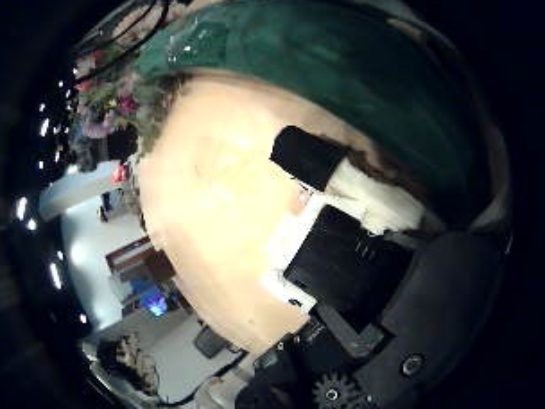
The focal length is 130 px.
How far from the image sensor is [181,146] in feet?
0.37

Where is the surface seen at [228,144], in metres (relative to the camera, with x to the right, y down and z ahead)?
(-0.028, -0.039, 0.080)

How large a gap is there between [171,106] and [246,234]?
16.4cm

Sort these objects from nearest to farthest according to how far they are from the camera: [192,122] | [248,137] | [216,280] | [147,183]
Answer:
[248,137] → [192,122] → [216,280] → [147,183]

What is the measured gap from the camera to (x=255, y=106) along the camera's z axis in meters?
0.06

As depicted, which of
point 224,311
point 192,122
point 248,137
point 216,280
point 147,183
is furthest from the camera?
point 147,183

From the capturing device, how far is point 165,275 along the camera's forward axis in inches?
14.19

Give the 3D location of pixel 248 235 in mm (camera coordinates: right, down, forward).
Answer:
(-18, 23, 97)

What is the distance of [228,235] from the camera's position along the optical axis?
0.11 m

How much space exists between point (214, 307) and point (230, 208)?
0.30 meters

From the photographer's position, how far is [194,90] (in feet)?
0.27

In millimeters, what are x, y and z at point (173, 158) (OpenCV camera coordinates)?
(-116, -54, 130)

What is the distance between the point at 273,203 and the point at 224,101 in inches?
2.91

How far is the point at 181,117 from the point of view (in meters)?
0.10

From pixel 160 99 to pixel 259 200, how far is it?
0.18 metres

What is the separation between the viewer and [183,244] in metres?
0.20

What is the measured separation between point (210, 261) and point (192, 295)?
375mm

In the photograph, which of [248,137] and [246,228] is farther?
[246,228]

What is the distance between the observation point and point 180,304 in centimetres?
99.1

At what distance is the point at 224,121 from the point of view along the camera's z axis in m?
0.08

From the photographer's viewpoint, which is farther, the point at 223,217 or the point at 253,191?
the point at 223,217

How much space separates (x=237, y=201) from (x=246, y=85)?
0.07 metres
